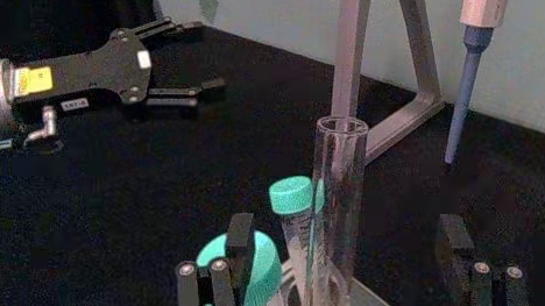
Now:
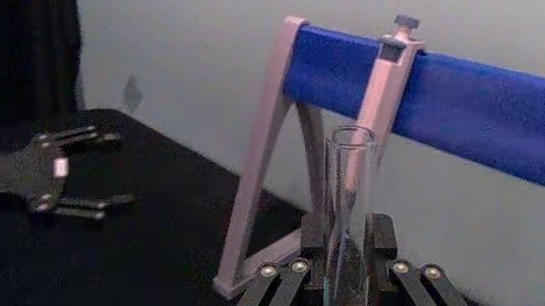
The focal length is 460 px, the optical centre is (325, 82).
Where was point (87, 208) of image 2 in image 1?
[179, 96]
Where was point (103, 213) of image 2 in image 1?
[195, 100]
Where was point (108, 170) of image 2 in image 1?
[199, 76]
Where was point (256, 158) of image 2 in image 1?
[351, 23]
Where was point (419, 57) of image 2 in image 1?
out of view
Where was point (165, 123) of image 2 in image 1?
[246, 25]
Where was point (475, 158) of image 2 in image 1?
out of view
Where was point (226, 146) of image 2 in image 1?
[312, 35]
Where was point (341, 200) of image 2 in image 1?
moved
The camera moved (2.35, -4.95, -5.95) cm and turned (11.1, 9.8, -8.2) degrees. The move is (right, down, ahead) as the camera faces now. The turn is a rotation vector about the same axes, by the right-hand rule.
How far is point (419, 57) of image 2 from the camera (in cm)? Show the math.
Same point in image 1: out of view, so can't triangulate
Estimated depth: about 35.7 cm
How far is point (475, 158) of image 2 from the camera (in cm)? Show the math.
Same point in image 1: out of view, so can't triangulate
Estimated depth: about 32.3 cm
